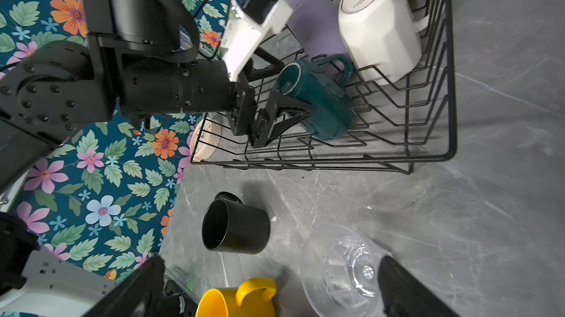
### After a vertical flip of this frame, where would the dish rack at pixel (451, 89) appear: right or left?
right

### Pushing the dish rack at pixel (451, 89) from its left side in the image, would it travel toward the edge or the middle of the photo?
the edge

